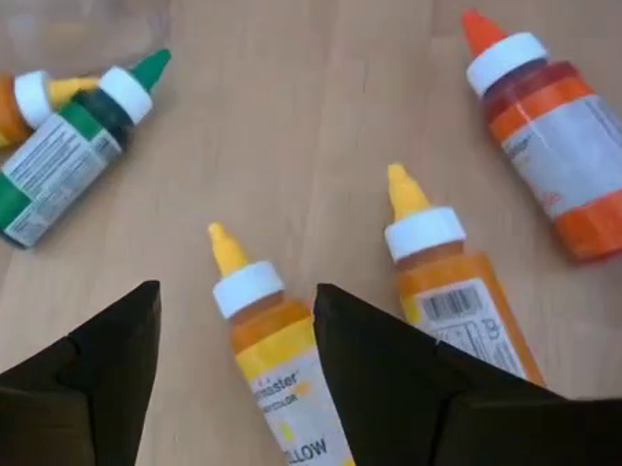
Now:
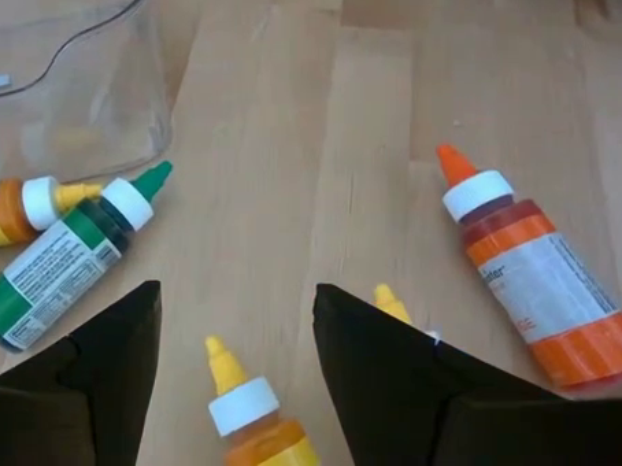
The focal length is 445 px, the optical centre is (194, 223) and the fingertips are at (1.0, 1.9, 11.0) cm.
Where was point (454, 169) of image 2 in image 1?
[479, 36]
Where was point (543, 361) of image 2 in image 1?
[566, 235]
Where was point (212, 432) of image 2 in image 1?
[217, 315]
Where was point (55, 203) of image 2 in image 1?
[49, 97]
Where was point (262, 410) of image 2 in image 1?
[265, 291]
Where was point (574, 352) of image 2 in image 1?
[601, 222]
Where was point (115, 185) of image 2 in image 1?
[112, 75]
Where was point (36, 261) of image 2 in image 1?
[32, 153]
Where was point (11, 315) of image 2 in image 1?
[11, 210]
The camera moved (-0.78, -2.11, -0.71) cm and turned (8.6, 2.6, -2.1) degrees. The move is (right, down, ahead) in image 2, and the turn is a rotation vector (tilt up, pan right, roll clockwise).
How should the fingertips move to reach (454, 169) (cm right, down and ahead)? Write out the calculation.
Match in image 1: (479, 36)
Lens distortion: small
With the camera's turn undone = (479, 36) rotated by (-8.6, -2.6, 2.1) degrees = (444, 123)
Disparity in y = 123 − 169 = -46 px
Pixels from centre = 123 − 223 = -100 px
Depth = (focal length × move down − pixels from centre × move ahead) ÷ disparity = (445 × (-2.11) − (-100) × (-0.71)) ÷ (-46) = (-938.95 − 71) ÷ (-46) = -1009.95 ÷ (-46) = 22.0 cm
Right of the camera = (x − centre x) × depth ÷ focal length = (454 − 194) × 22.0 ÷ 445 = 12.9 cm
Down from the camera = (y − centre y) × depth ÷ focal length = (169 − 223) × 22.0 ÷ 445 = -2.7 cm
From the fingertips = (right, down, depth) − fingertips = (12.9, -2.7, 22.0) − (1.0, 1.9, 11.0) = (11.9, -4.6, 11.0) cm
Between the fingers? no
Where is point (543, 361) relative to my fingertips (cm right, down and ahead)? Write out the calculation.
Match in image 1: (566, 235)
Lens distortion: small
With the camera's turn undone = (566, 235) rotated by (-8.6, -2.6, 2.1) degrees = (537, 314)
Disparity in y = 314 − 361 = -47 px
Pixels from centre = 314 − 223 = 91 px
Depth = (focal length × move down − pixels from centre × move ahead) ÷ disparity = (445 × (-2.11) − 91 × (-0.71)) ÷ (-47) = (-938.95 − (-64.61)) ÷ (-47) = -874.34 ÷ (-47) = 18.6 cm
Right of the camera ≈ 14.8 cm
Down from the camera ≈ 5.8 cm
From the fingertips = (right, down, depth) − fingertips = (14.8, 5.8, 18.6) − (1.0, 1.9, 11.0) = (13.8, 3.9, 7.6) cm
Between the fingers? no
